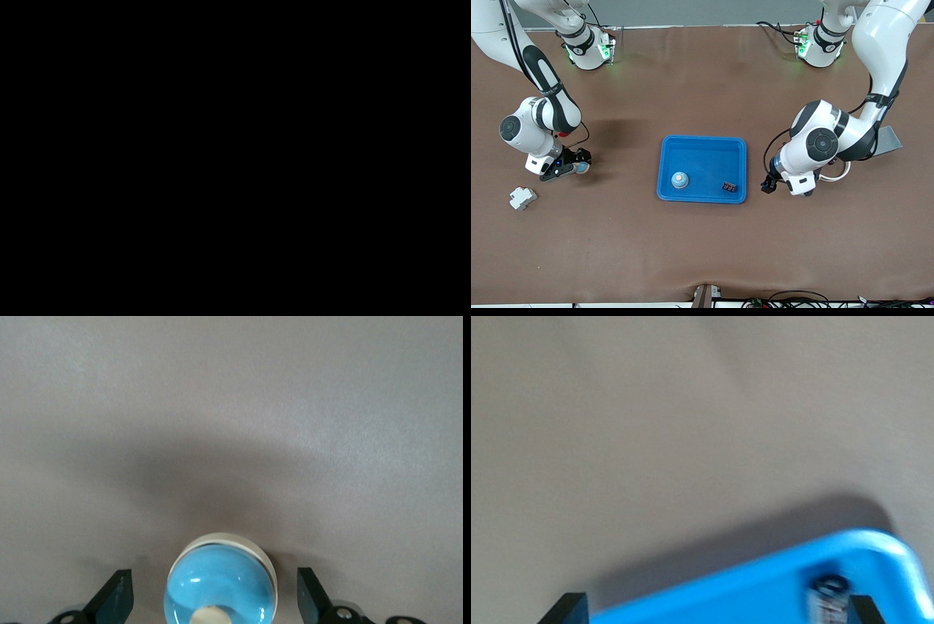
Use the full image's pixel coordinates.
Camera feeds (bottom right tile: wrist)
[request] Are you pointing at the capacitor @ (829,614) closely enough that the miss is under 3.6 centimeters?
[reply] no
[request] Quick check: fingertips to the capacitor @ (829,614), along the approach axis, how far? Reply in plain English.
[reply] Moving straight along its axis, the tool tip reaches the level of the capacitor @ (829,614) after 0.131 meters.
